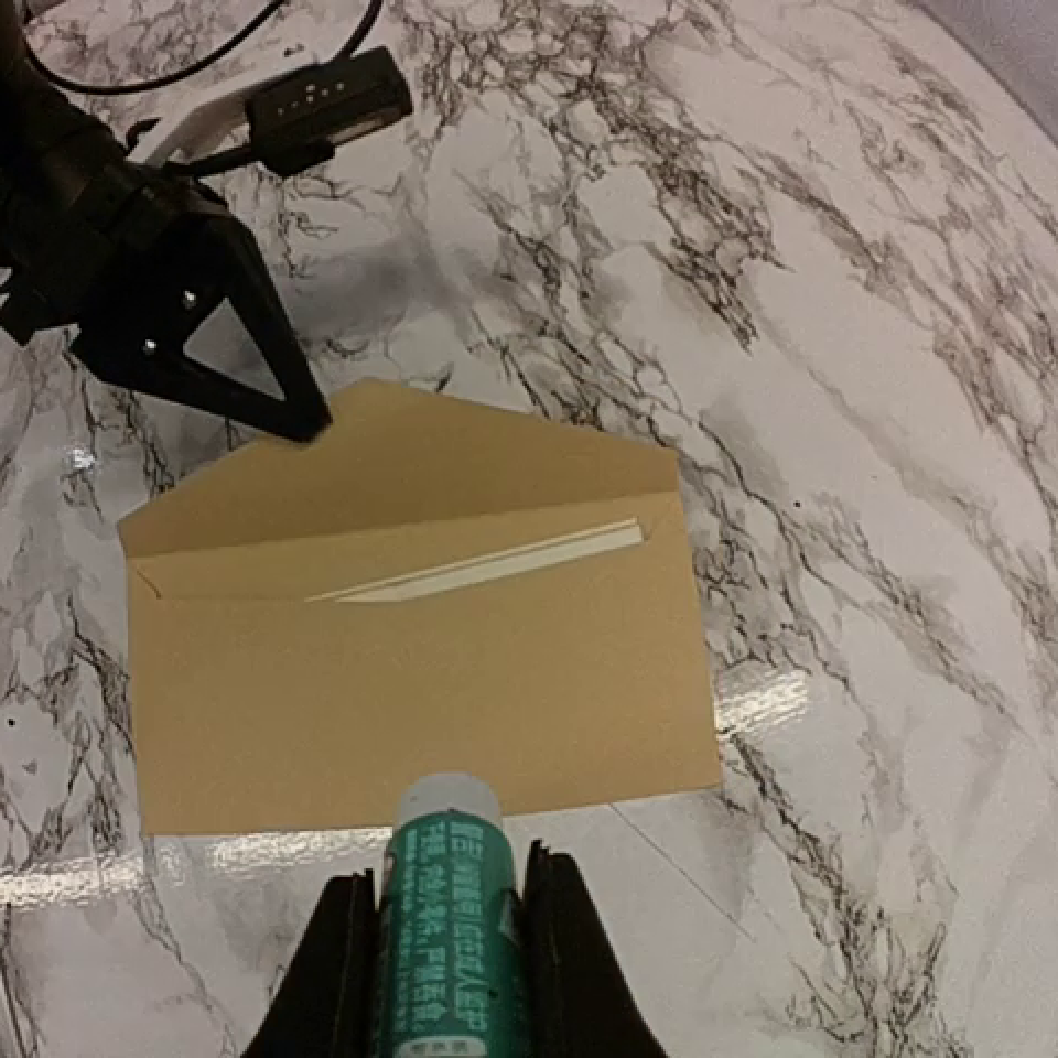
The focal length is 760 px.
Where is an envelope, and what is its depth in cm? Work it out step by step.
Pixel: (448, 585)
Opposite edges: (131, 626), (691, 574)
Size in the image = √((691 − 131)² + (626 − 574)²) = 562 px
Real size ≈ 22.2 cm
Depth = focal length × real size / size in the image = 760 × 22.2 / 562 = 30.0 cm
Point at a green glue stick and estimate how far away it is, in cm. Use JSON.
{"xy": [448, 946], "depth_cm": 7.5}
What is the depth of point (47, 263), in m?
0.207
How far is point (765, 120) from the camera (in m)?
0.363
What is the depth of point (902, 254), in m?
0.320
